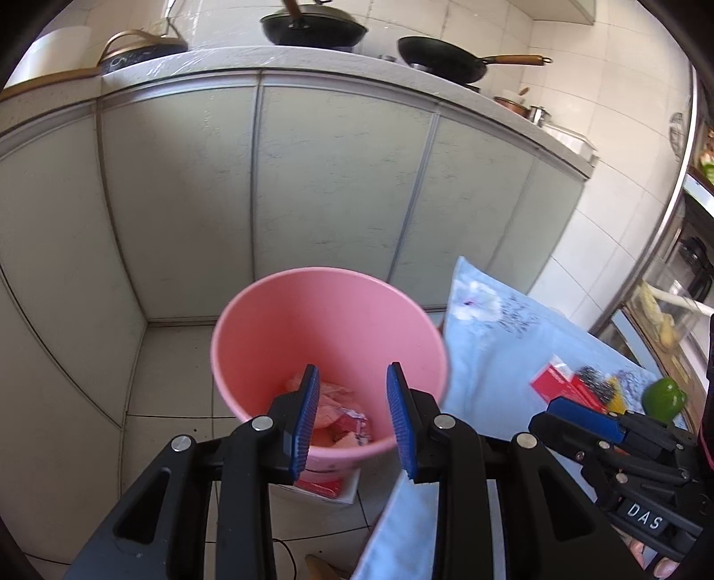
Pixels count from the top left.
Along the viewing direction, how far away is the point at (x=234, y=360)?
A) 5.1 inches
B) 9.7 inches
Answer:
B) 9.7 inches
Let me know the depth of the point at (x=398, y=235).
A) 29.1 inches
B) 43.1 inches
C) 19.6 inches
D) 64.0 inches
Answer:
A) 29.1 inches
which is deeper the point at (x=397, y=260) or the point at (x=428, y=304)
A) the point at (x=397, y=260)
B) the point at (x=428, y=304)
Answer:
B) the point at (x=428, y=304)
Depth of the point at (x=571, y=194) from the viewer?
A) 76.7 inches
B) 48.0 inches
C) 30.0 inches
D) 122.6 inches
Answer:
C) 30.0 inches
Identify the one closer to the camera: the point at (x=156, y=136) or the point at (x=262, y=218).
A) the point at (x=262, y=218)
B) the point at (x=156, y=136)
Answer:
B) the point at (x=156, y=136)
